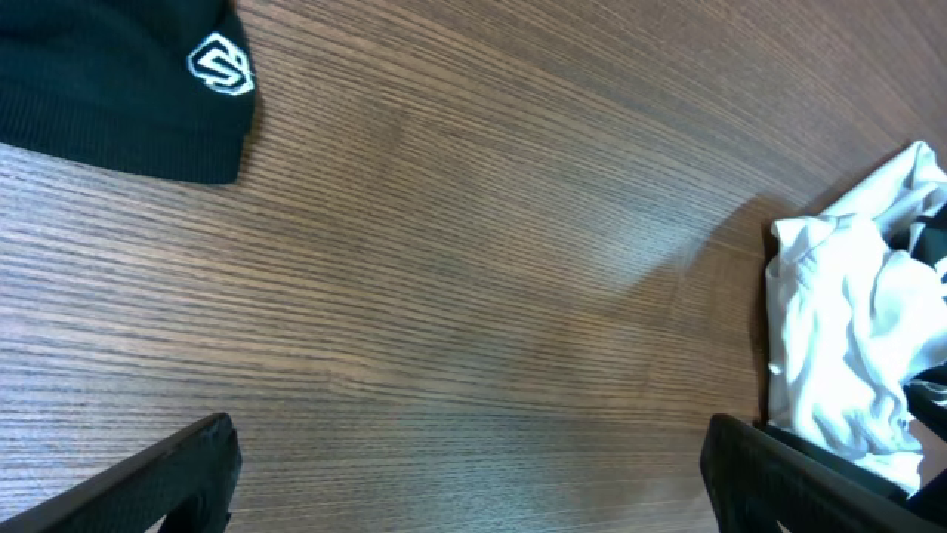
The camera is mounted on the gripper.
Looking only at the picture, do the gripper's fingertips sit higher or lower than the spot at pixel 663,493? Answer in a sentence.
In the picture, the gripper's fingertips appear higher than the spot at pixel 663,493.
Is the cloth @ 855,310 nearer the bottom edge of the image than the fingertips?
No.
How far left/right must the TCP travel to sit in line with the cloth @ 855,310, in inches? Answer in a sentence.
Relative to the jaws, the side-to-side position of the cloth @ 855,310 is 8.3 inches to the right.
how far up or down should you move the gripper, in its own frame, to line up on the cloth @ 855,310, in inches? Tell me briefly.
The gripper should go 2.5 inches down.
